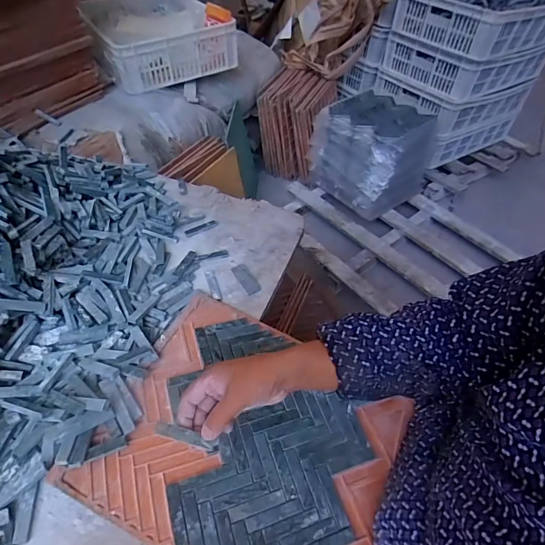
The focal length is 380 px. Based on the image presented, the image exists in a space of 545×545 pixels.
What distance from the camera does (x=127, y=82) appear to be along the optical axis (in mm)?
1105

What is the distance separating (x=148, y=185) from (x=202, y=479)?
55.3 cm

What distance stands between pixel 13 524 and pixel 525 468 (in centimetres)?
47.0

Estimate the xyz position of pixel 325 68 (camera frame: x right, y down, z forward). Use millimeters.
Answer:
(232, -888, 1650)

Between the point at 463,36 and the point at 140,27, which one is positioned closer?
the point at 463,36

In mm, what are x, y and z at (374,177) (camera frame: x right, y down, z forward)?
(324, -302, 1205)

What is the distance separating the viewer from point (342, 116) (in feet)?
4.036

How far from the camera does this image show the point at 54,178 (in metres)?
0.654

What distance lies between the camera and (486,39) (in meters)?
1.166

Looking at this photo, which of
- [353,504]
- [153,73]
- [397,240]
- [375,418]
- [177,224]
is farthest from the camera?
[397,240]

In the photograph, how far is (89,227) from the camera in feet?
2.113

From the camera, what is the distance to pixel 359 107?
1.259 meters

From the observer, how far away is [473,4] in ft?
3.809

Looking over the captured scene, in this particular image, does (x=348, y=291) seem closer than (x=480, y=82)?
Yes

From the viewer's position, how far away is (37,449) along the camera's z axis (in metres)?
0.435

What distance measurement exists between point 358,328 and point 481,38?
1.221 m

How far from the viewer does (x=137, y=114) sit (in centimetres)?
108.4

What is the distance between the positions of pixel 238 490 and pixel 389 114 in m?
1.189

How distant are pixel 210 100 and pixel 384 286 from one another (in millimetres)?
843

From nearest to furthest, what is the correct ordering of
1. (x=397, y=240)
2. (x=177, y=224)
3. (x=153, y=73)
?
(x=177, y=224) < (x=153, y=73) < (x=397, y=240)

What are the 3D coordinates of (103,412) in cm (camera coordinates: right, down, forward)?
(-19.2, 15.9, 43.2)

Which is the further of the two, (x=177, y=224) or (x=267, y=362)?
(x=177, y=224)

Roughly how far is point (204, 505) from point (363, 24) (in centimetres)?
169.5
